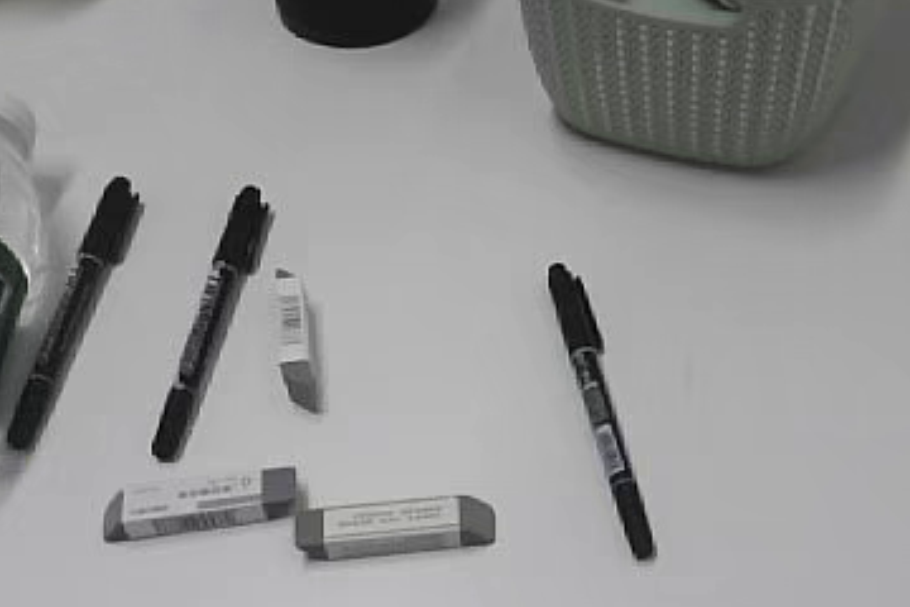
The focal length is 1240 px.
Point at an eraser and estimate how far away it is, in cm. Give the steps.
Pixel: (415, 524)
Edge pixels: (296, 537), (495, 518)
Apparent span = sqrt((495 - 296)^2 + (537 - 518)^2) = 200 px
True span: about 6.4 cm
Depth = focal length * true span / apparent span = 1240 * 6.4 / 200 = 39.7 cm
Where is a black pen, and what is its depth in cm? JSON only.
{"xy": [585, 340], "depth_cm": 45.8}
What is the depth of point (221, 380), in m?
0.457
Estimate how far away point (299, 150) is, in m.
0.539
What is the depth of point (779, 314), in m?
0.478
